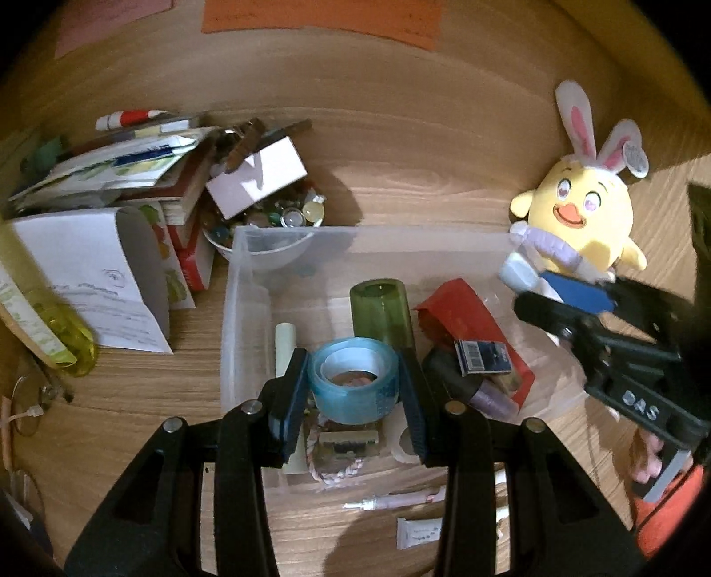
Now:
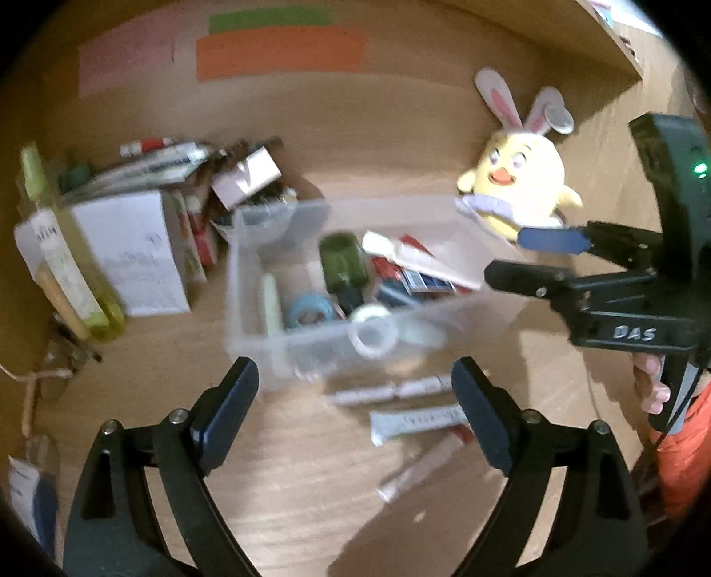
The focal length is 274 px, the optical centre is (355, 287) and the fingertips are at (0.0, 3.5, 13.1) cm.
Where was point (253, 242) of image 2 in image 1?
[259, 268]
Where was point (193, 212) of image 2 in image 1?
[176, 225]
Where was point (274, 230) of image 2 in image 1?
[288, 253]
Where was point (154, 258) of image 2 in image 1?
[119, 295]
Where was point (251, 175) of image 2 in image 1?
[264, 174]
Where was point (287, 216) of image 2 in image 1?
[306, 238]
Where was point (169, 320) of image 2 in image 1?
[148, 362]
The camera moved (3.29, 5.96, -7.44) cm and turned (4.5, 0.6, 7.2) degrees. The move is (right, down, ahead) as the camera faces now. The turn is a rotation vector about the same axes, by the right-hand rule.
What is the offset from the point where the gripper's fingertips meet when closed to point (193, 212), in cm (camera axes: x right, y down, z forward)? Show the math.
In image 1: (176, 225)
Lens distortion: too large to triangulate
Estimated depth ≈ 23.2 cm
Right of the camera ≈ -16.1 cm
Down from the camera ≈ -7.5 cm
From the fingertips = (right, down, depth) - fingertips = (-16.1, -7.5, 23.2) - (0.0, 3.5, 13.1) = (-16.1, -11.0, 10.1) cm
Would the fingertips close on that exact spot? no
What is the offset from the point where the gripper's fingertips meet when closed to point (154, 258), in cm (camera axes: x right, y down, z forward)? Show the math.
In image 1: (119, 295)
Lens distortion: too large to triangulate
Estimated depth ≈ 19.7 cm
Right of the camera ≈ -18.1 cm
Down from the camera ≈ -2.6 cm
From the fingertips = (right, down, depth) - fingertips = (-18.1, -2.6, 19.7) - (0.0, 3.5, 13.1) = (-18.1, -6.1, 6.6) cm
Would the fingertips close on that exact spot? no
